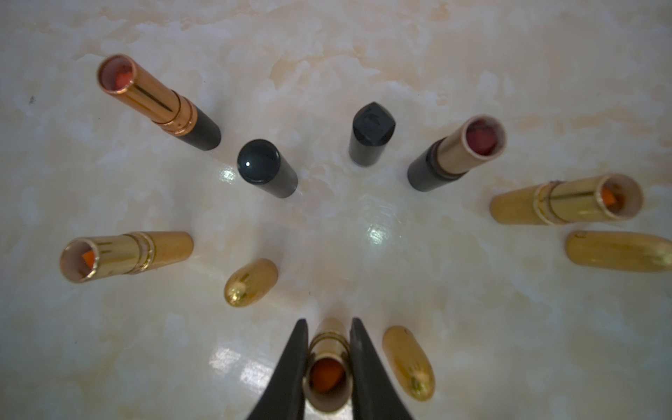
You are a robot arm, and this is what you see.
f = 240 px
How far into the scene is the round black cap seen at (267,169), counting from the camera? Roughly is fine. 0.10m
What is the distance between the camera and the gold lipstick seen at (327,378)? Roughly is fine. 0.07m
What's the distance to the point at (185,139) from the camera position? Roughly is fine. 0.13m
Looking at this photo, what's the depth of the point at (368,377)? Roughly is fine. 0.07m
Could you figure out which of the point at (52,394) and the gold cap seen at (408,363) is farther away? the point at (52,394)
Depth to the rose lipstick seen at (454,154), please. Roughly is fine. 0.10m
